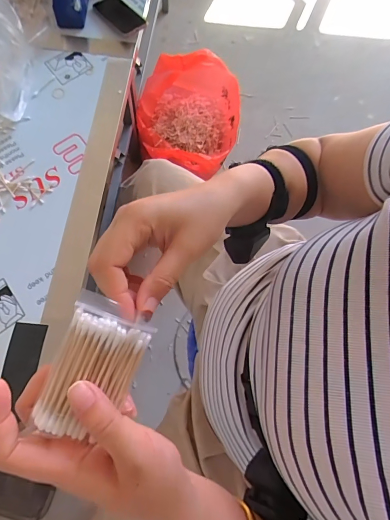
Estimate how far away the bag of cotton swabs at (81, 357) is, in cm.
22.6
